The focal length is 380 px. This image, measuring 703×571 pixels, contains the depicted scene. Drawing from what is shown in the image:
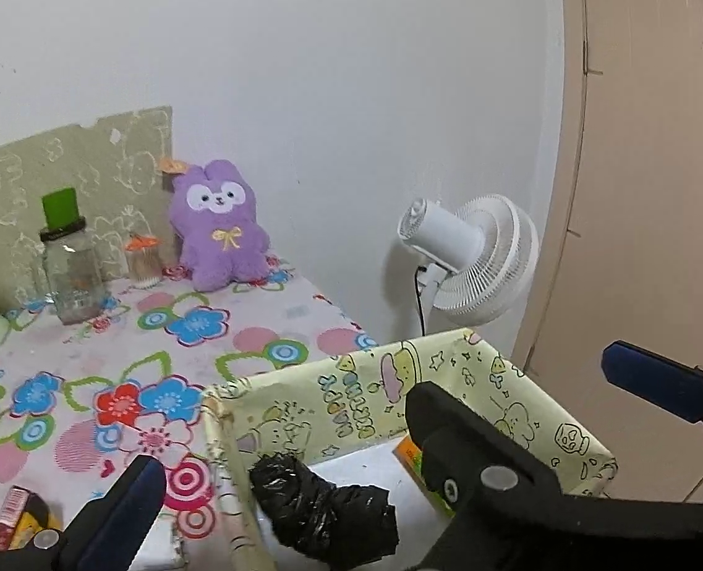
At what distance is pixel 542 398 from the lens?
207mm

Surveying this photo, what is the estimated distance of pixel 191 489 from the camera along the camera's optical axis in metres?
0.234

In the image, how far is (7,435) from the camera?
0.239 meters

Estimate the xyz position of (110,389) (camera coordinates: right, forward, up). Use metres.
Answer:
(-0.246, 0.322, -0.098)

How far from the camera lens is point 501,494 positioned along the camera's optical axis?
0.054m

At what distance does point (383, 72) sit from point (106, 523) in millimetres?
819

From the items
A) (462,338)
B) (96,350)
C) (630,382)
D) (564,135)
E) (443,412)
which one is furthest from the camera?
(564,135)

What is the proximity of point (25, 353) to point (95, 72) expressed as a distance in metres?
0.442

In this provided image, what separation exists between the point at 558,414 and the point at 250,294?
1.414 ft

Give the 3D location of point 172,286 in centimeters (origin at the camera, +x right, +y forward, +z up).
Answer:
(-27.6, 54.6, 0.6)

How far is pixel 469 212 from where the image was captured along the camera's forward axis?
789mm

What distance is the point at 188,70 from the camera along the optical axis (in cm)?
52.0

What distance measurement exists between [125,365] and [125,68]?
1.548ft

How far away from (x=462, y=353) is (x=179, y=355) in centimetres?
29.6

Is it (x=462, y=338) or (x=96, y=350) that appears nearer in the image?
(x=462, y=338)

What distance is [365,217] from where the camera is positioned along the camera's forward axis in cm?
81.7

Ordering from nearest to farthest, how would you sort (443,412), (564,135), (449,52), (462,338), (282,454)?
(443,412) < (282,454) < (462,338) < (449,52) < (564,135)

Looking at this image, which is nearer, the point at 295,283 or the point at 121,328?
the point at 121,328

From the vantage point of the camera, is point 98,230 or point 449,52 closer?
point 98,230

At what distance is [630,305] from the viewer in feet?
2.830

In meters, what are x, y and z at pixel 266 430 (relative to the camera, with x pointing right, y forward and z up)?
(-0.052, 0.219, -0.089)

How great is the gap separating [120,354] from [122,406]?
0.322ft

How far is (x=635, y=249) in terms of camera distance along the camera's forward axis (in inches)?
32.82
